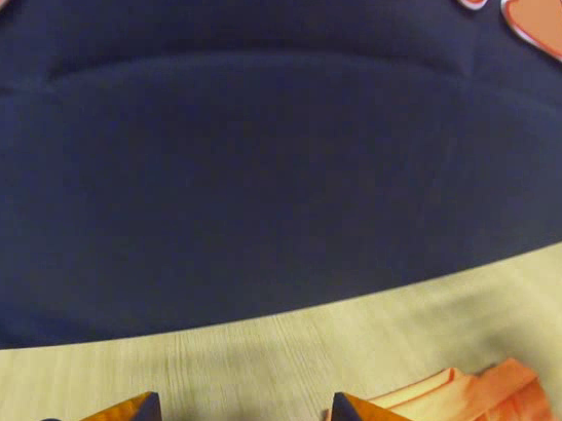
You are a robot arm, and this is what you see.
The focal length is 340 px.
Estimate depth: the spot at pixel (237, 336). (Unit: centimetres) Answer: about 34 centimetres
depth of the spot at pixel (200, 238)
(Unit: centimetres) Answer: about 27 centimetres
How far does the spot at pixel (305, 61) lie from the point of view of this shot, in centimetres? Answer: about 21 centimetres
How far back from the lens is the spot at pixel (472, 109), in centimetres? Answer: about 27 centimetres
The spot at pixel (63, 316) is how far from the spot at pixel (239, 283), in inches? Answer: about 8 inches
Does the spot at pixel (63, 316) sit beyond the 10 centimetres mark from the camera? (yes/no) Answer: yes
